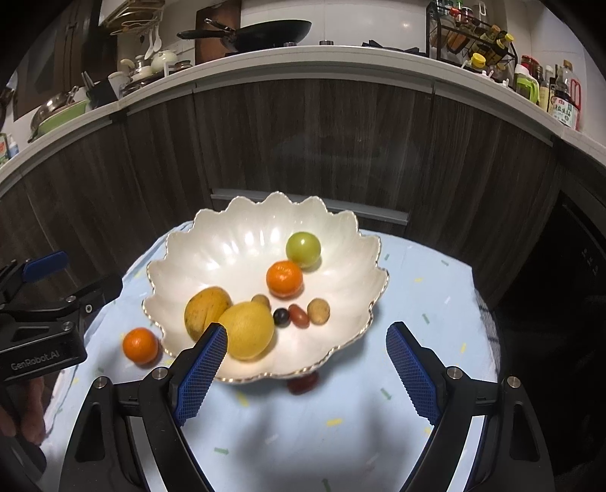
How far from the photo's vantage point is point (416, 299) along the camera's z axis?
288 millimetres

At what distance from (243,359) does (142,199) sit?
0.897 meters

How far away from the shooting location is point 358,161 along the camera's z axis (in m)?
0.497

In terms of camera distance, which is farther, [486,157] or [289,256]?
[486,157]

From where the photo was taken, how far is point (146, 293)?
0.944ft

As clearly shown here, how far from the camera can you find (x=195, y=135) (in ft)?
1.783

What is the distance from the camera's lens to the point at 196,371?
75 mm

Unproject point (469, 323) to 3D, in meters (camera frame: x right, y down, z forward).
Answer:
(0.212, 0.082, 0.244)

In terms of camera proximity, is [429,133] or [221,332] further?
[429,133]

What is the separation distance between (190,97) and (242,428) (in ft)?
2.351

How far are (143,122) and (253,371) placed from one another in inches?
32.32

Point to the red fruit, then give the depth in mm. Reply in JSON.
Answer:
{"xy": [302, 383], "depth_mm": 204}

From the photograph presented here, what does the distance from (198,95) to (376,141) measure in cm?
47.8

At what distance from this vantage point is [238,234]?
1.152 ft

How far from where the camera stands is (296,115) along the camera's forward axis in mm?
458

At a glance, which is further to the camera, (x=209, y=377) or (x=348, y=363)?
(x=348, y=363)

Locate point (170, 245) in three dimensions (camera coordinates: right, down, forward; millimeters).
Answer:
(-187, -22, 281)

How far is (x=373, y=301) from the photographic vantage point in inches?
8.64
